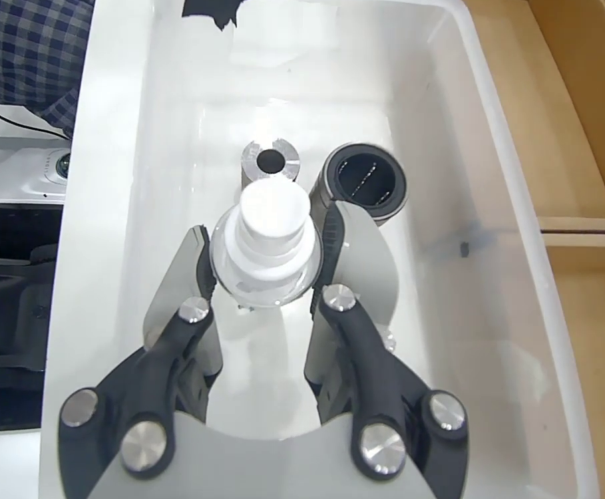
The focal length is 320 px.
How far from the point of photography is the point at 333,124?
0.273 metres

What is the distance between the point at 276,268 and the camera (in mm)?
97

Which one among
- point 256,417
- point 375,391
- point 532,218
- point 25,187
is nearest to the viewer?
point 375,391

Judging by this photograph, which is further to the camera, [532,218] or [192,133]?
[192,133]

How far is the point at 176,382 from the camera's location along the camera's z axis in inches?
2.80

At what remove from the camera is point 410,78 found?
248 mm

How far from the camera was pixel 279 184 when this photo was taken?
0.287 feet

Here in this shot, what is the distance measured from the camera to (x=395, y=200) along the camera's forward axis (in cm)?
18.4

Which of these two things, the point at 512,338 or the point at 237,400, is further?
the point at 237,400

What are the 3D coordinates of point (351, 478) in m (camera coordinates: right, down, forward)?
(0.008, 0.040, 0.057)

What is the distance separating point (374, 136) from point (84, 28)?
1.167 ft

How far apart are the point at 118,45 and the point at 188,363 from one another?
1.031 feet

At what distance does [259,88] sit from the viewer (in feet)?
0.839

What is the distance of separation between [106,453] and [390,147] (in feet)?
0.901

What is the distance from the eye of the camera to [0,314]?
0.443 meters

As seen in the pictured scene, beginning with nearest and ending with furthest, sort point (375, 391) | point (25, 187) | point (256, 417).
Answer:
point (375, 391) → point (256, 417) → point (25, 187)

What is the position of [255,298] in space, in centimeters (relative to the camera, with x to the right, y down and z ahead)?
(-1.6, 1.6, 10.5)

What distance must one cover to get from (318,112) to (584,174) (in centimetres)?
26.1

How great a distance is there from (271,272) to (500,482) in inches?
6.81

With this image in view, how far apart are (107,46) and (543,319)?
37.7 centimetres

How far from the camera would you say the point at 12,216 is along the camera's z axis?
0.434m

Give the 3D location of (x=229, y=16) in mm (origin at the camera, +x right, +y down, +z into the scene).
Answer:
(-48, -152, 191)
